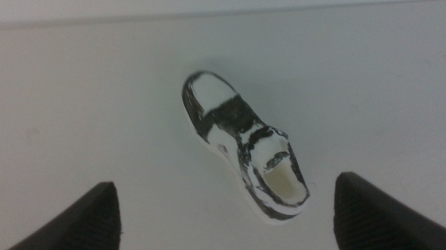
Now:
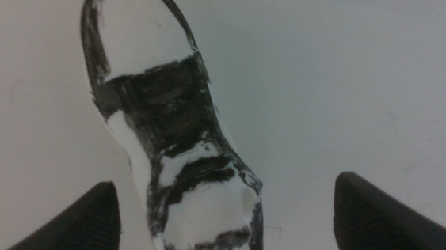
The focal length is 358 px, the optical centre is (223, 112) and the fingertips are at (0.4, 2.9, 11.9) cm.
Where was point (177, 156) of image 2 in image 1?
[246, 131]
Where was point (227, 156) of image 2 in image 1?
[267, 127]
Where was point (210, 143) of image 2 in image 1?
[258, 123]
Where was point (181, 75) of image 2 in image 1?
[235, 102]
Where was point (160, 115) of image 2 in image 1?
[232, 120]
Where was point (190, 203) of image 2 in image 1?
[258, 147]
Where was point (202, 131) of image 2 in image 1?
[253, 120]
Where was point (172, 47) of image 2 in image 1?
[227, 93]
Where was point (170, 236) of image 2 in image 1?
[254, 163]
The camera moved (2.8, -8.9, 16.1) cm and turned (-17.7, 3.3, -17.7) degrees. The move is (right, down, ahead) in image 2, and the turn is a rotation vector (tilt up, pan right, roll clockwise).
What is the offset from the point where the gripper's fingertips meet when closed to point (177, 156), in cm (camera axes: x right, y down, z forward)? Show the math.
Same point in image 1: (246, 131)
Lens distortion: small
Without the rotation = (246, 131) rotated by (17.7, -3.3, 17.7) degrees = (236, 23)
Shift in y = 23 - 156 = -133 px
Pixels from centre = 23 - 112 = -89 px
Depth = (focal length * move down - pixels from centre * move ahead) / shift = (358 * (-8.9) - (-89) * 16.1) / (-133) = (-3186.2 - (-1432.9)) / (-133) = -1753.3 / (-133) = 13.2 cm
Right of the camera = (x - centre x) * depth / focal length = (177 - 223) * 13.2 / 358 = -1.7 cm
Down from the camera = (y - centre y) * depth / focal length = (156 - 112) * 13.2 / 358 = 1.6 cm
Offset = (right, down, depth) - fingertips = (-1.7, 1.6, 13.2) - (0.4, 2.9, 11.9) = (-2.1, -1.3, 1.3) cm
Between the fingers? no
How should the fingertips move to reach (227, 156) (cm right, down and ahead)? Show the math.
Same point in image 1: (267, 127)
Lens distortion: small
Without the rotation = (267, 127) rotated by (17.7, -3.3, 17.7) degrees = (258, 26)
Shift in y = 26 - 156 = -130 px
Pixels from centre = 26 - 112 = -86 px
Depth = (focal length * move down - pixels from centre * move ahead) / shift = (358 * (-8.9) - (-86) * 16.1) / (-130) = (-3186.2 - (-1384.6)) / (-130) = -1801.6 / (-130) = 13.9 cm
Right of the camera = (x - centre x) * depth / focal length = (227 - 223) * 13.9 / 358 = 0.2 cm
Down from the camera = (y - centre y) * depth / focal length = (156 - 112) * 13.9 / 358 = 1.7 cm
Offset = (right, down, depth) - fingertips = (0.2, 1.7, 13.9) - (0.4, 2.9, 11.9) = (-0.2, -1.2, 2.0) cm
Between the fingers? no
